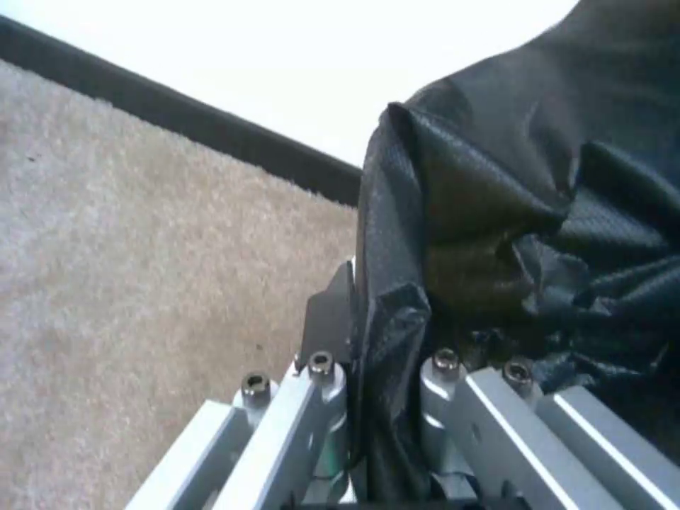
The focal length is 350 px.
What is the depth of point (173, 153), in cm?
48.5
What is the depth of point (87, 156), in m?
0.451
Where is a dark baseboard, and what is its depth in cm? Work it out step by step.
Position in the image: (27, 48)
Opposite edges: (170, 130), (184, 96)
Size in pixels = √((184 − 170)² + (130 − 96)²) = 37 px
Actual size ≈ 4.8 cm
Depth = focal length × actual size ÷ size in pixels = 350 × 4.8 ÷ 37 = 45.4 cm
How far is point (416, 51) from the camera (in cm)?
37.9
